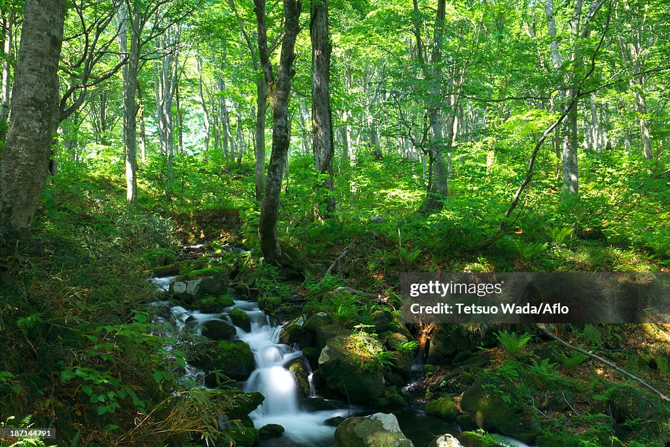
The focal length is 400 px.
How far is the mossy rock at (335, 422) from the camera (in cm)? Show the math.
Edges: (323, 423), (344, 419)
Physical size ≈ 34.4 cm
Size in the image = sqrt((344 - 323)^2 + (423 - 419)^2) = 21 px
Depth = focal length * physical size / size in the image = 400 * 34.4 / 21 = 655.2 cm
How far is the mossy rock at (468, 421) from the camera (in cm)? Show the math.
Edges: (456, 421), (475, 421)
Physical size ≈ 30.2 cm
Size in the image = 475 - 456 = 19 px
Depth = focal length * physical size / size in the image = 400 * 30.2 / 19 = 635.8 cm
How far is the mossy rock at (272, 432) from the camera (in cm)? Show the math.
Edges: (258, 433), (284, 428)
Physical size ≈ 40.0 cm
Size in the image = sqrt((284 - 258)^2 + (433 - 428)^2) = 26 px
Depth = focal length * physical size / size in the image = 400 * 40.0 / 26 = 615.4 cm
